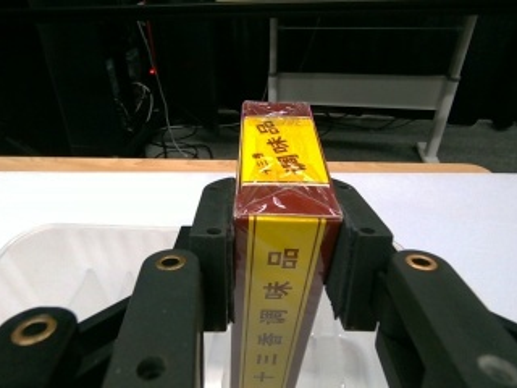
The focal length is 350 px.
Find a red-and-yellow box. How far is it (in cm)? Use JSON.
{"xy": [286, 209], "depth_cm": 8.1}
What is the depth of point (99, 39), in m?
1.417
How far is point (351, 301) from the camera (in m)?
0.080
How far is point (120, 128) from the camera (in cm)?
162.4
